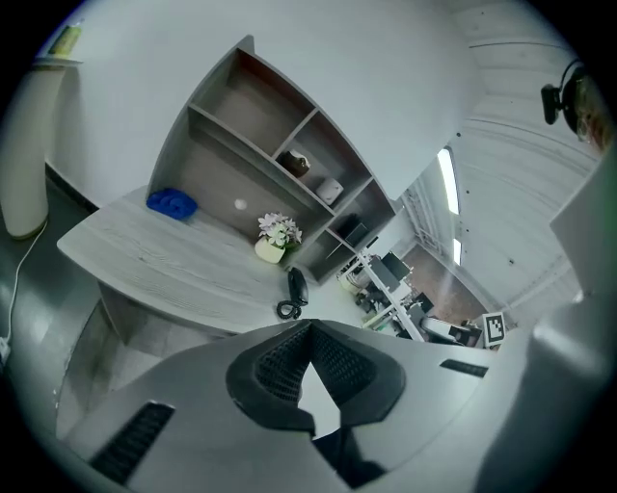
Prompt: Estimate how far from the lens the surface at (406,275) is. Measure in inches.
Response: 92.8

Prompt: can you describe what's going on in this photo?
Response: it's a fisheye view of an indoor room, with a gripper's jaws at the bottom. a wooden desk with shelves above it stands against a pale wall, holding a few small items. further back there's a cluttered work area under bright ceiling lights.

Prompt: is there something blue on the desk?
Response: yes, there's a blue item near the left end of the desk.

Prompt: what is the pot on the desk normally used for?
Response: holding flowers or plants

